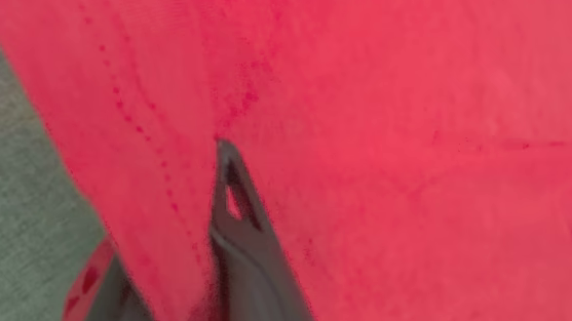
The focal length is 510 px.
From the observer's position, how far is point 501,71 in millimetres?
140

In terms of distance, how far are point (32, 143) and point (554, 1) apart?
0.137m

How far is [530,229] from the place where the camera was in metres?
0.157

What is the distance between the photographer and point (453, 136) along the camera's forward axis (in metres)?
0.137

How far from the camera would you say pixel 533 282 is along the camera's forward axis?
160 mm

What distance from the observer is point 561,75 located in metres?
0.151

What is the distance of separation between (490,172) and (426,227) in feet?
0.079

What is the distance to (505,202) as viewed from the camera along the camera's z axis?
151 mm

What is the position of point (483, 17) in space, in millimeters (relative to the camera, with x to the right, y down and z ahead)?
(48, -36, 134)

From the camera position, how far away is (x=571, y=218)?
165 millimetres

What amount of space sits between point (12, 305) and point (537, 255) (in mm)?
141

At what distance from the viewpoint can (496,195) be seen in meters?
0.150

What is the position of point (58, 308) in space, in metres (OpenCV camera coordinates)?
(-0.049, 0.032, 0.103)

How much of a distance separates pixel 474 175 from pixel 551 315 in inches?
2.07

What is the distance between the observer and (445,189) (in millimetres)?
140

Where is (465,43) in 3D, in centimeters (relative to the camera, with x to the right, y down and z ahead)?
(4.3, -2.9, 13.3)
